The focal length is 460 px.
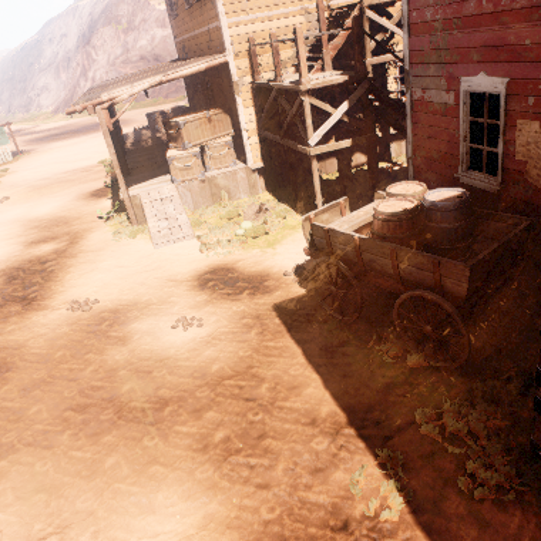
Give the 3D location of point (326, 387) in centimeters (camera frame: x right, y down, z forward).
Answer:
(78, 161, 635)

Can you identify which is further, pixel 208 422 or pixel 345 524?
pixel 208 422

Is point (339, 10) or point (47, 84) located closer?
point (339, 10)

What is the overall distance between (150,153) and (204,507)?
16.3 meters

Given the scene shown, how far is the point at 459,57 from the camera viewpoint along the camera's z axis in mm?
7054

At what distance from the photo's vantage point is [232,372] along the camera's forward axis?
6.98 meters

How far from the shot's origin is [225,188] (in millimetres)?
14072

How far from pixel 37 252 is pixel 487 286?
12008 millimetres

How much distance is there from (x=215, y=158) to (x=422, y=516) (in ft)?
38.3

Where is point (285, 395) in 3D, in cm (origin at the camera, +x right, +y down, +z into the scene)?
(21, 171, 636)

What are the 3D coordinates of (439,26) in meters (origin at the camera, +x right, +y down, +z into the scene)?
(2.74, -3.97, 7.27)

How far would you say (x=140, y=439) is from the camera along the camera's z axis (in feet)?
20.0

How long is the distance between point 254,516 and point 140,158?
15.8m

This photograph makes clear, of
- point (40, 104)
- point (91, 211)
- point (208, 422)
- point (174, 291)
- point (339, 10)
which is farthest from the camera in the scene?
point (40, 104)

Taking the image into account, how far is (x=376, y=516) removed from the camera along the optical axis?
4.63 m

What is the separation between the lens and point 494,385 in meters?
5.75

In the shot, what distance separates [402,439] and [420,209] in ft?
10.0

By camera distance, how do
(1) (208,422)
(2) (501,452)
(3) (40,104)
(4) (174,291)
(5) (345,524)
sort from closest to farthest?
(5) (345,524)
(2) (501,452)
(1) (208,422)
(4) (174,291)
(3) (40,104)

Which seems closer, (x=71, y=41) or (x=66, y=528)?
(x=66, y=528)

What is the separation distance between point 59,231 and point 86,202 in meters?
2.88

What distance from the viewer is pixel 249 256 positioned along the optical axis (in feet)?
34.5

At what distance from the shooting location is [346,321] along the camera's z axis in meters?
7.51

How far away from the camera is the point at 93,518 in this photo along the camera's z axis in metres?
5.15
